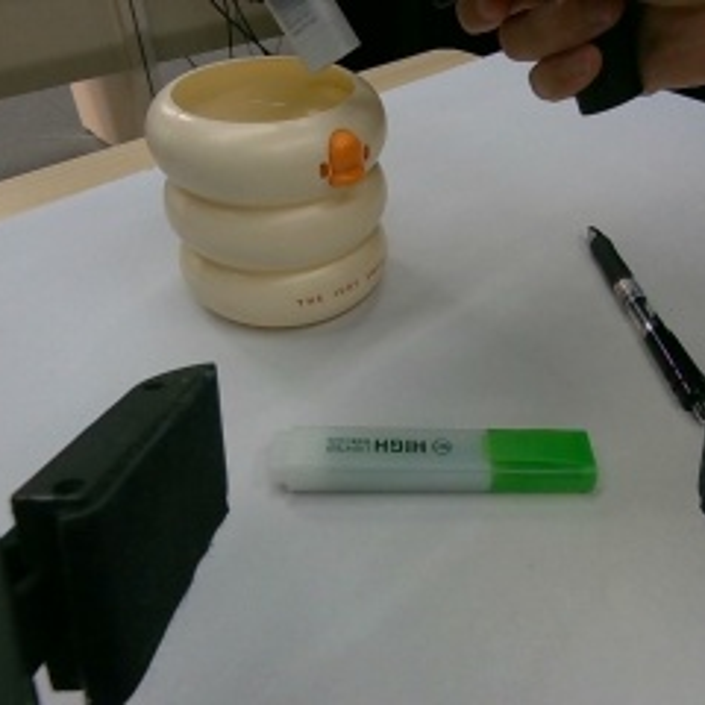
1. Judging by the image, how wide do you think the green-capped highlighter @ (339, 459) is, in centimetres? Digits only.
2
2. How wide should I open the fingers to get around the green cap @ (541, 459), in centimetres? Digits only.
2
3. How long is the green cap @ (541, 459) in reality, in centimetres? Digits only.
4
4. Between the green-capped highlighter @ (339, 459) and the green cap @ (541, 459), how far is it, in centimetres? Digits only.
7
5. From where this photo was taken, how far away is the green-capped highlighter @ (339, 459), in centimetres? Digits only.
23
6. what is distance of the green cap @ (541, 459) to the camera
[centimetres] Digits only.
24
